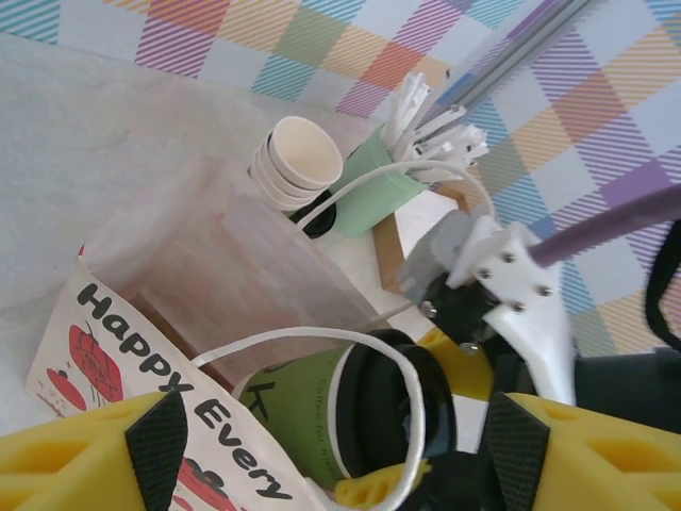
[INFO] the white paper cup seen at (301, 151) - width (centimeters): 8.5
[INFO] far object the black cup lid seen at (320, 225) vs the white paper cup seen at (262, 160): black cup lid
